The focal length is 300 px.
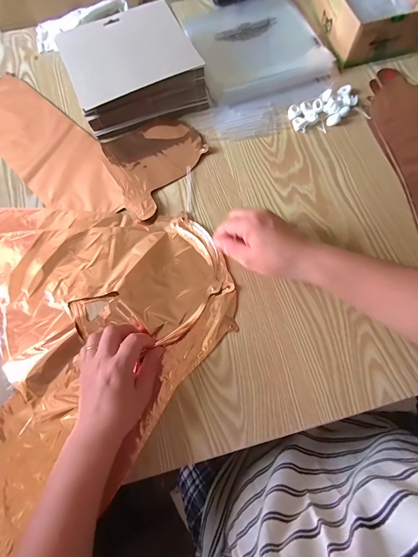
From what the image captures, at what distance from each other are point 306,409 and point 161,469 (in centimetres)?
18.1

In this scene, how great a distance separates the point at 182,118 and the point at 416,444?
22.51 inches

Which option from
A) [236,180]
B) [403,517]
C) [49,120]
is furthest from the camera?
[49,120]

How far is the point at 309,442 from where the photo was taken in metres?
0.40

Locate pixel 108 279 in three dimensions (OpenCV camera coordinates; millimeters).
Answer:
(-140, 2, 413)

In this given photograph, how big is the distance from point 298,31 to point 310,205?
13.50 inches

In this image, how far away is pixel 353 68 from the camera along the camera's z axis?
0.52 meters

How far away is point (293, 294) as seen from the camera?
1.305 ft

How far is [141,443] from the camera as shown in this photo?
1.145 feet

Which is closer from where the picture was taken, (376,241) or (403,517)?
(403,517)

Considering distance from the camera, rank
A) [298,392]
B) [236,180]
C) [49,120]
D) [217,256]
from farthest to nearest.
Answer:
[49,120] > [236,180] > [217,256] > [298,392]

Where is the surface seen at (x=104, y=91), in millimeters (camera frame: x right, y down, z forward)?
(-159, -284, 448)

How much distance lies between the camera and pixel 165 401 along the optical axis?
0.36 metres

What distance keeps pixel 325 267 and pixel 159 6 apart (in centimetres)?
51.1

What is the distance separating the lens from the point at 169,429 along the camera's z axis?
1.166ft

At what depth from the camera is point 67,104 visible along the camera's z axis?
52.9 cm

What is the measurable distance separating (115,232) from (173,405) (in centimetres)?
25.3

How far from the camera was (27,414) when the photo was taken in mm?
365

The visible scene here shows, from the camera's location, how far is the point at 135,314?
393mm

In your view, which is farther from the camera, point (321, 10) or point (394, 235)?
point (321, 10)

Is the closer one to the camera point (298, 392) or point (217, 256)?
point (298, 392)

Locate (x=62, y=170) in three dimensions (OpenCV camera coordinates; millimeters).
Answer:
(-238, -175, 481)

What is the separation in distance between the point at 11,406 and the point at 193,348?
0.23 metres
